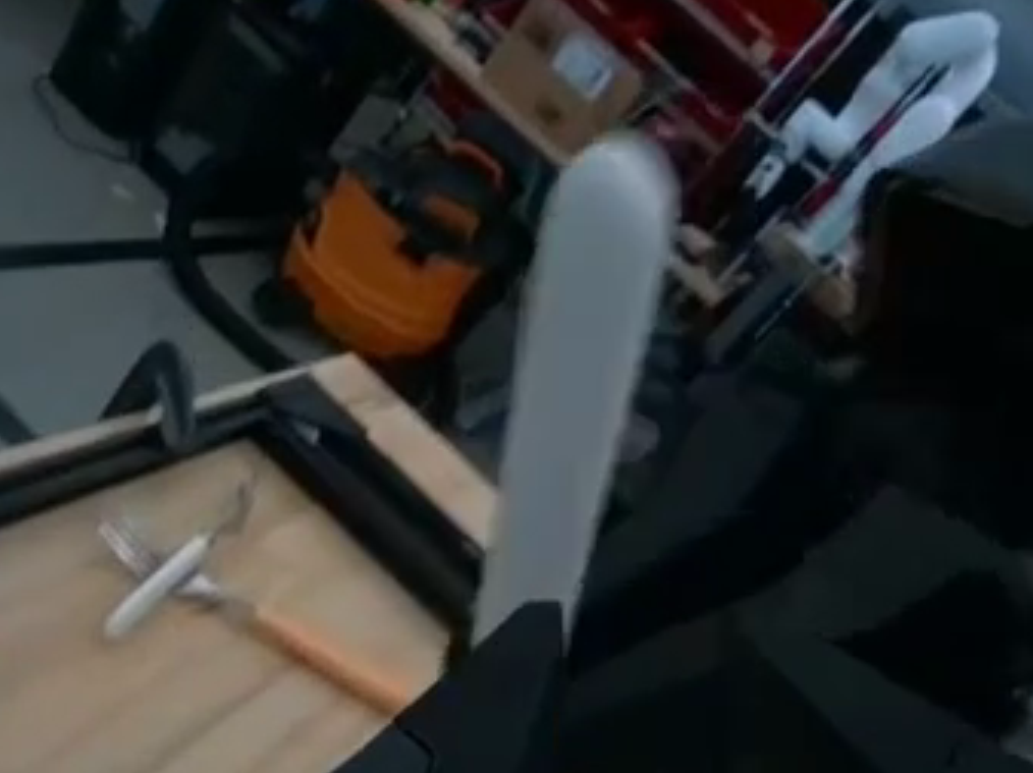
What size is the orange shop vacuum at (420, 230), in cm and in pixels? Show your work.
Actual size ≈ 62.9 cm
Edge pixels: (339, 340), (479, 151)
Size in the image = √((479 − 339)² + (340 − 151)²) = 235 px
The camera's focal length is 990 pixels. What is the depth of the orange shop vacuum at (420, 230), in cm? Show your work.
Depth = focal length × actual size / size in the image = 990 × 62.9 / 235 = 265.0 cm
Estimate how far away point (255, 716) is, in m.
0.473
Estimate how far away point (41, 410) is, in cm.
180.3
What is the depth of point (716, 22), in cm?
364.3
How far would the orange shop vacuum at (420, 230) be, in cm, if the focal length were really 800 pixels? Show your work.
Depth = focal length × actual size / size in the image = 800 × 62.9 / 235 = 214.1 cm
